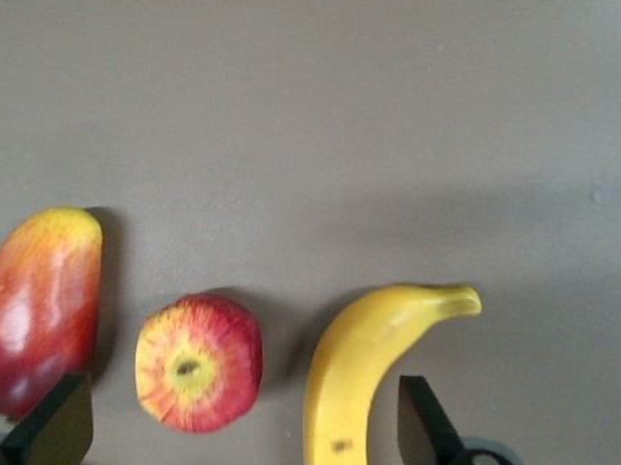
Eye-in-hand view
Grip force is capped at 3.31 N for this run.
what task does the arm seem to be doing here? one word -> Grasping
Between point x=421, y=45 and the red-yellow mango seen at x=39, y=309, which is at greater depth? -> Point x=421, y=45.
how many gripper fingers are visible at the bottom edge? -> Two gripper fingers are visible.
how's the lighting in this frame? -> Dim, with soft shadows
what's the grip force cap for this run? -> 3.31 N
